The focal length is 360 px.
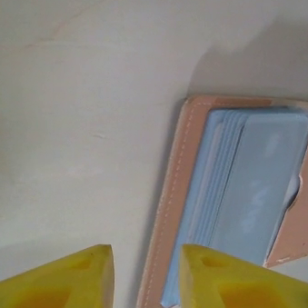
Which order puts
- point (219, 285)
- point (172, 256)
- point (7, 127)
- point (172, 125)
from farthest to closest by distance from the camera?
point (172, 256), point (172, 125), point (7, 127), point (219, 285)

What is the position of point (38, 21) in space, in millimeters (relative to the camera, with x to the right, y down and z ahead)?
(-30, -34, 88)

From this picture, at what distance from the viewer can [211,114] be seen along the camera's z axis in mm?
138

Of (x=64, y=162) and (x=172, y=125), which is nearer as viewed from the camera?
(x=64, y=162)

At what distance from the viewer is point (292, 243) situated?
0.231m

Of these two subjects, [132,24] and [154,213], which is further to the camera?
[154,213]

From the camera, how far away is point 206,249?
3.47 inches

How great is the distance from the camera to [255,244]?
0.193 m

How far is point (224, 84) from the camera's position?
5.74 inches

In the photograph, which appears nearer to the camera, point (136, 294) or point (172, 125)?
point (172, 125)

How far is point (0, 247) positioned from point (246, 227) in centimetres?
11.6

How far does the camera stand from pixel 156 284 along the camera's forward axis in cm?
16.0

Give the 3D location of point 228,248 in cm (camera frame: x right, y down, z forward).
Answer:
(3.6, 4.5, 17.6)

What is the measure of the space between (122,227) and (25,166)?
0.051 meters

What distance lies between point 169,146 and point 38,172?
0.052 metres

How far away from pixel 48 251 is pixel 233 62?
0.100 meters

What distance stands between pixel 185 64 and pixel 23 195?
7.1cm

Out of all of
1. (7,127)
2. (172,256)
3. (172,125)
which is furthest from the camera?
(172,256)

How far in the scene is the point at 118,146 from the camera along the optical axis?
123 mm

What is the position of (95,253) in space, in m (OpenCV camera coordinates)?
(-0.014, 0.023, 0.086)

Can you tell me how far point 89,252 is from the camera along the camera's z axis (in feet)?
0.284

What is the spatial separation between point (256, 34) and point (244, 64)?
0.013 m

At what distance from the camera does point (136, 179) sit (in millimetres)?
135
